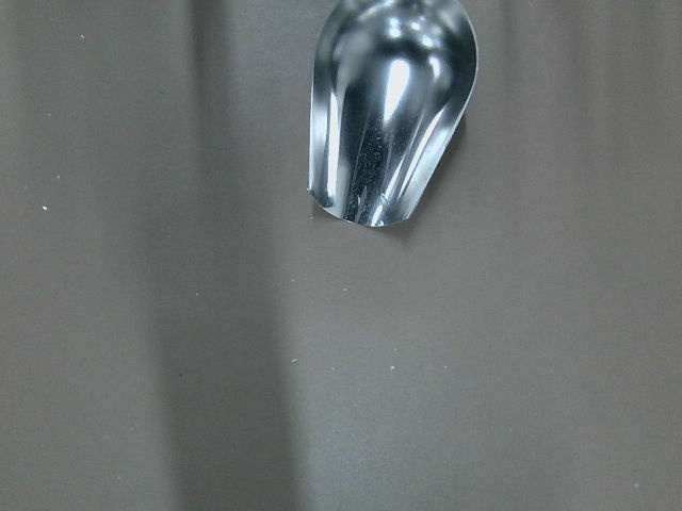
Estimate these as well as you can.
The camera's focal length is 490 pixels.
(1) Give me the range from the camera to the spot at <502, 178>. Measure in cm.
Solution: 32.6 centimetres
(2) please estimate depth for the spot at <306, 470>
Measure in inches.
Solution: 13.4 inches
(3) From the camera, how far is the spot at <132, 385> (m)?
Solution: 0.339 metres
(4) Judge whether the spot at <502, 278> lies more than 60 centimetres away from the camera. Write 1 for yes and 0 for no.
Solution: 0
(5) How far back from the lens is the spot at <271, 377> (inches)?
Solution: 13.3 inches
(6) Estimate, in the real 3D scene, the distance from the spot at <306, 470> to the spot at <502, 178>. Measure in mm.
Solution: 239 millimetres
